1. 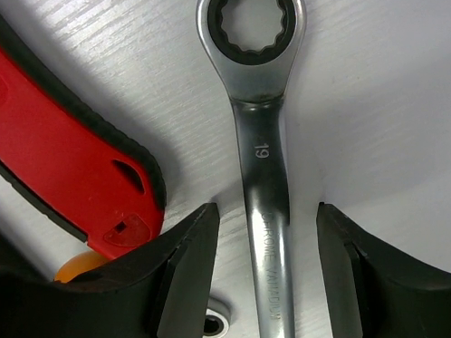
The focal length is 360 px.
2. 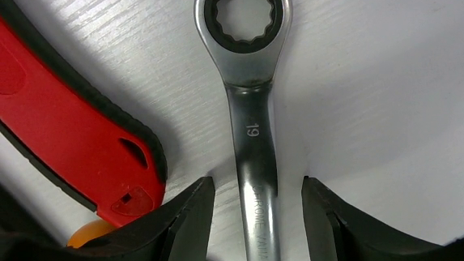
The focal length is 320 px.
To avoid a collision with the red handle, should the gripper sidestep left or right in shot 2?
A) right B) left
A
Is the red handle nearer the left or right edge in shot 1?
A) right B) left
B
